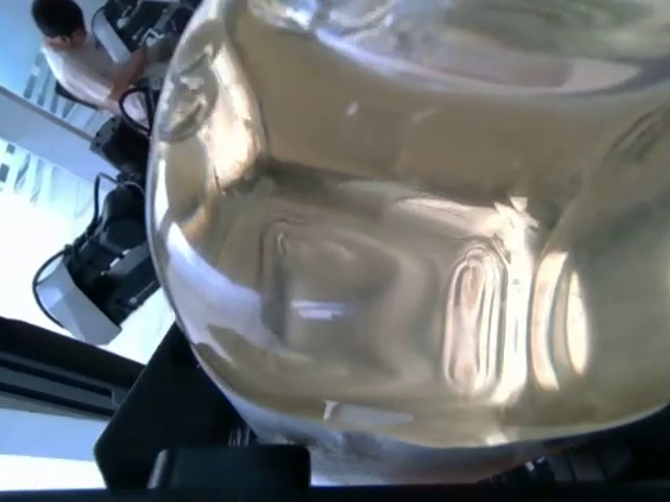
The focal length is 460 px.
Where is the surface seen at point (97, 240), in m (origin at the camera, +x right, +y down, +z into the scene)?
(-0.301, -0.014, 0.574)

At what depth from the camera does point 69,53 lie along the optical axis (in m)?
2.036

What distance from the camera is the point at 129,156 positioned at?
0.522 meters

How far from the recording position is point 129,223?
558 millimetres

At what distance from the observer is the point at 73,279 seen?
22.76 inches

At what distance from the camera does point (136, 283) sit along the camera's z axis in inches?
24.72

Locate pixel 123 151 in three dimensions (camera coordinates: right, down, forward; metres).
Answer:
(-0.241, -0.114, 0.517)

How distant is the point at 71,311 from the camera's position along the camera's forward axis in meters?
0.588

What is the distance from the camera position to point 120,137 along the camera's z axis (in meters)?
0.513

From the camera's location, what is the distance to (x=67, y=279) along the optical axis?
1.869 ft

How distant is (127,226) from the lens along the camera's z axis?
22.03 inches

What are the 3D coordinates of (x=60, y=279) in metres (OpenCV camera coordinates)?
(-0.344, 0.036, 0.569)
